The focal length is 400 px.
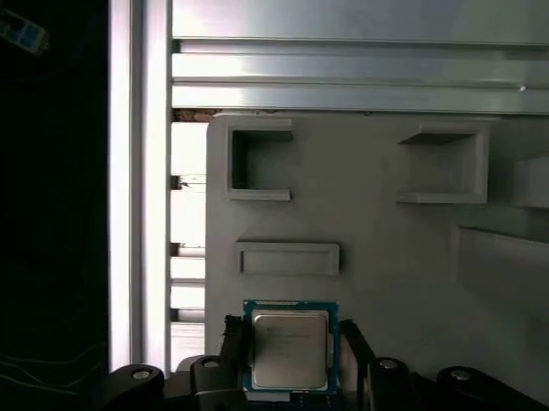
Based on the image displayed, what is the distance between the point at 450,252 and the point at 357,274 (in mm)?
55

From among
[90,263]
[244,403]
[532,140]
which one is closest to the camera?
[244,403]

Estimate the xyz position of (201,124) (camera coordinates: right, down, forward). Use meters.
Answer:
(-0.042, -0.047, 0.233)

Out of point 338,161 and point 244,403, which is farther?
point 338,161

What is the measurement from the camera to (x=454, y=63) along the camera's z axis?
0.230 metres

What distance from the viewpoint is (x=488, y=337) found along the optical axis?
22.8 cm

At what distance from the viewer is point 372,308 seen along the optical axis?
0.747ft

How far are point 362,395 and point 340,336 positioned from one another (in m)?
0.037

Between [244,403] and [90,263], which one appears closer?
[244,403]

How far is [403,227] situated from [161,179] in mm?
143

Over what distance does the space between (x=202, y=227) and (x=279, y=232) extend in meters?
0.046

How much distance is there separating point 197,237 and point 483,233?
6.09 inches

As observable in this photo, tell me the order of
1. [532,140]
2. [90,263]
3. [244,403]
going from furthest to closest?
[90,263] → [532,140] → [244,403]

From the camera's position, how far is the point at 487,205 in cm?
22.5

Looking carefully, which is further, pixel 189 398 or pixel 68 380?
pixel 68 380

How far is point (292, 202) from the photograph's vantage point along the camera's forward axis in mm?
226

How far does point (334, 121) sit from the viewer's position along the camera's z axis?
0.738 feet

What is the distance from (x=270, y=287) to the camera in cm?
22.7

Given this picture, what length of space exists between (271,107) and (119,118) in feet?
0.294

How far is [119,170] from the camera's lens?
0.234 meters

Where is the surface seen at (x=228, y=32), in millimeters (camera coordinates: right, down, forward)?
(-27, -101, 231)

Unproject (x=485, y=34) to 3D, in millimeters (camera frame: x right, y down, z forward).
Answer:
(122, -99, 229)

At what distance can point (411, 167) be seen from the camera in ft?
0.734
